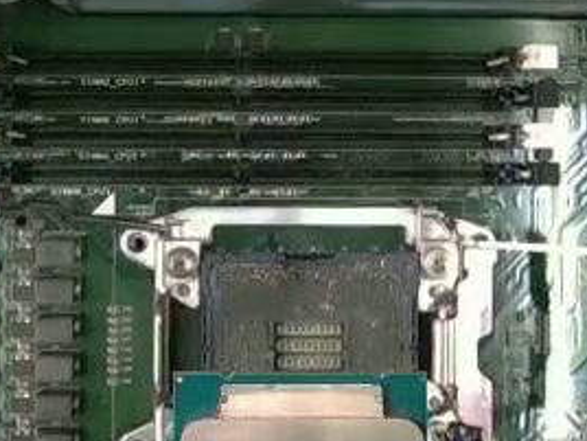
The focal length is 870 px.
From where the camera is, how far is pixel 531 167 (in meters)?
0.231

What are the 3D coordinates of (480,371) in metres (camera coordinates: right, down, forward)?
(0.050, 0.040, 0.238)

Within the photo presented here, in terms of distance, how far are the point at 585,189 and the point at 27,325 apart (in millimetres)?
159

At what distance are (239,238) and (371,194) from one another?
0.125 ft

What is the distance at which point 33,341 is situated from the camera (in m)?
0.238

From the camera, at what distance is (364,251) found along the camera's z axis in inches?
9.52

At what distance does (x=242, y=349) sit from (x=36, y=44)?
101 mm

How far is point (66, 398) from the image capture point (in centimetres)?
23.6

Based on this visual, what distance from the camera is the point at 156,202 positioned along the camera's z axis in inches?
9.43

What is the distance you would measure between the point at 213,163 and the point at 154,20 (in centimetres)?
4.3

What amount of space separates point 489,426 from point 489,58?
0.322 ft

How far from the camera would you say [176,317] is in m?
0.240

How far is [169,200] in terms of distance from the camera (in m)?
0.240

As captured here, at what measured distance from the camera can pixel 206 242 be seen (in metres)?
0.239

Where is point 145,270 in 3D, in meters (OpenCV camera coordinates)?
(-0.041, 0.014, 0.240)

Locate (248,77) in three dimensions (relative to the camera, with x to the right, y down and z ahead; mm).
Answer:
(-13, -40, 239)

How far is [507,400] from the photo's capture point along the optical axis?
0.248 metres

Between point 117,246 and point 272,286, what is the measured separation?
0.044 metres
